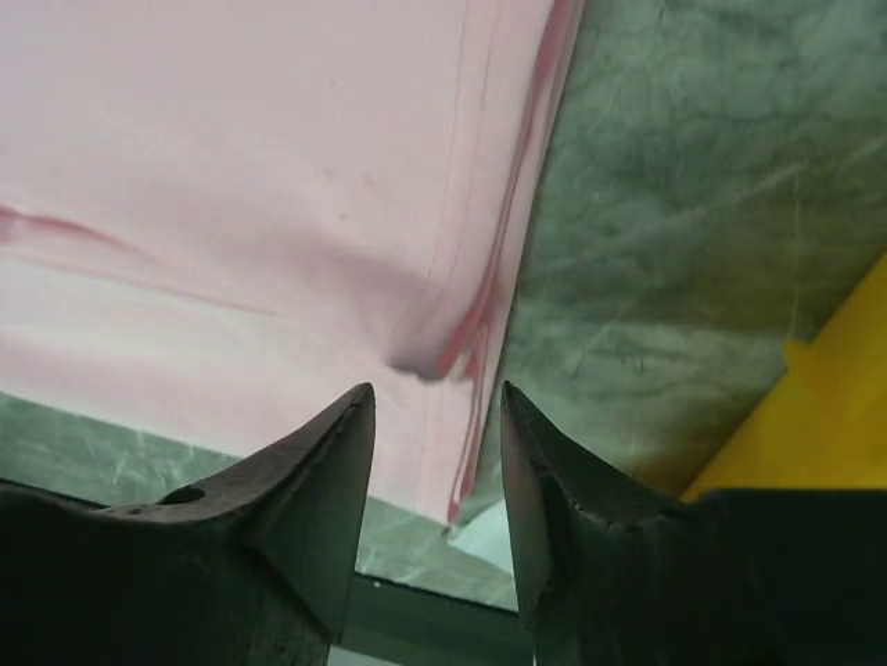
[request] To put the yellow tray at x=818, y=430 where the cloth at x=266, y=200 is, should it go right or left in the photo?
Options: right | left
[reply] left
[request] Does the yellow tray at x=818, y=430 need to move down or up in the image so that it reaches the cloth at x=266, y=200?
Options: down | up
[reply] up
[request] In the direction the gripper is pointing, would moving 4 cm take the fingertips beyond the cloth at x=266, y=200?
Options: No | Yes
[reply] No
